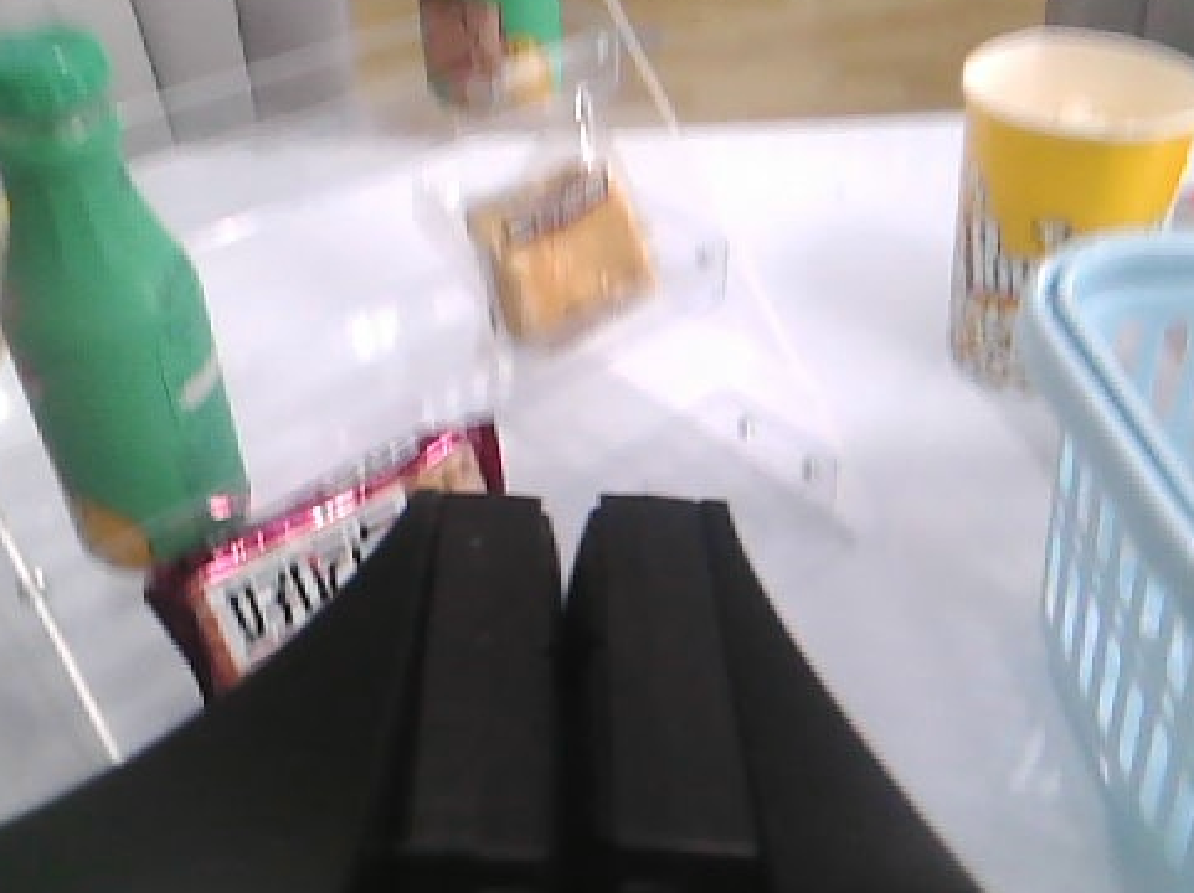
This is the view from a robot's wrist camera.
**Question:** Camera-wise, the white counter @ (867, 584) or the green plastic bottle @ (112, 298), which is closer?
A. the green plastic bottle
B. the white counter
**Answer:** A

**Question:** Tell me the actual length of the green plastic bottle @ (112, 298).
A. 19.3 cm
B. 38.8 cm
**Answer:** A

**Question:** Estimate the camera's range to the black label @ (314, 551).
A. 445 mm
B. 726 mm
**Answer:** A

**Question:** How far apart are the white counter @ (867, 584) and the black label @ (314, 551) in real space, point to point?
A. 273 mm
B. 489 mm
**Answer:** A

